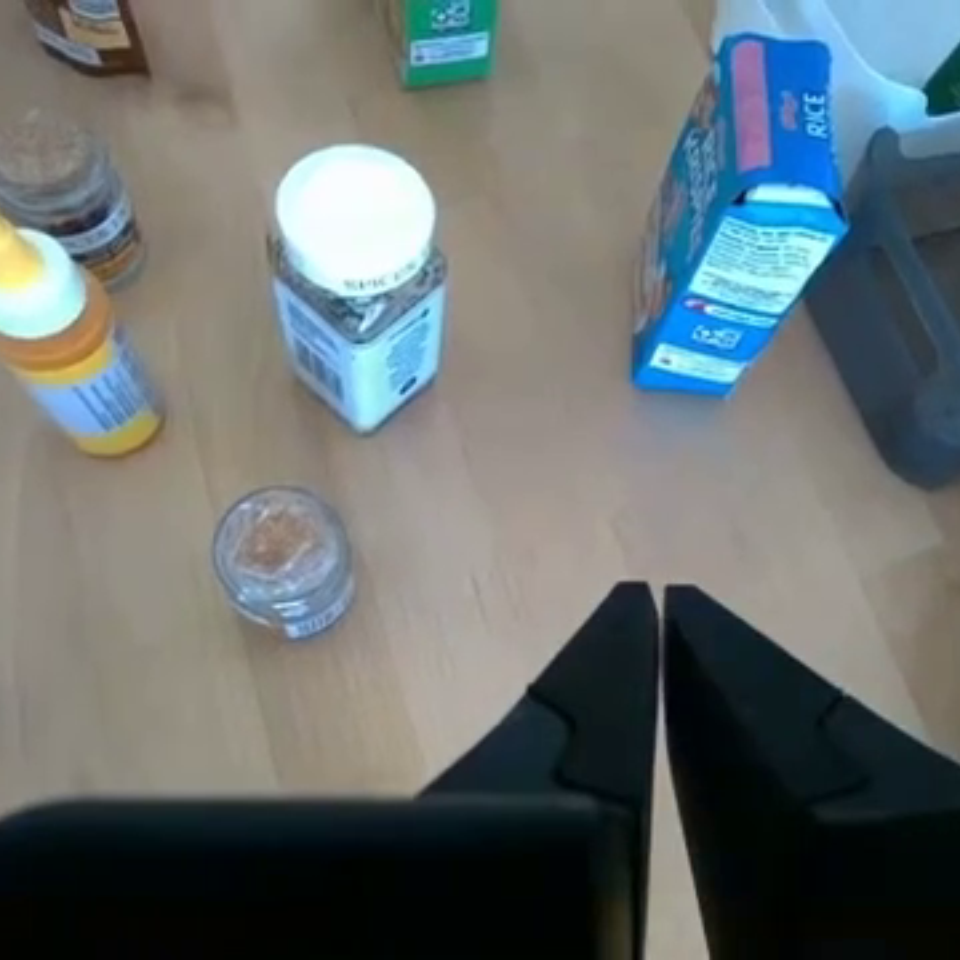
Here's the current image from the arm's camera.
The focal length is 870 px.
The tilted blue-and-white carton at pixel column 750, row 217 sits 185 mm from the gripper's fingertips.
Getting the TCP in line with the yellow squeeze bottle takes 160 mm to the left and 7 mm up.
